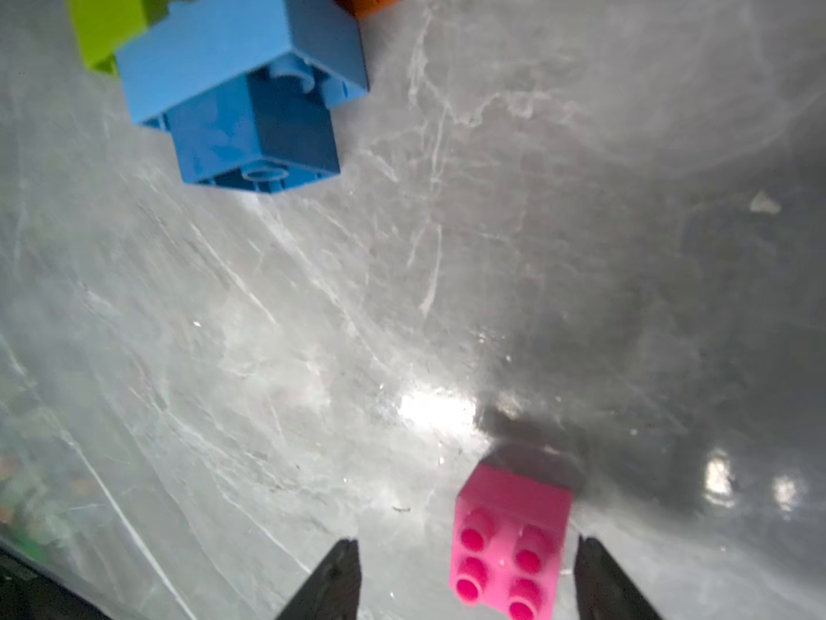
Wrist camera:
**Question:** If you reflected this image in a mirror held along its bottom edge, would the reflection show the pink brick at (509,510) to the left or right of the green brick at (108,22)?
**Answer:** Right.

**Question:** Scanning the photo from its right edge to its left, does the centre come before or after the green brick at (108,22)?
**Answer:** Before.

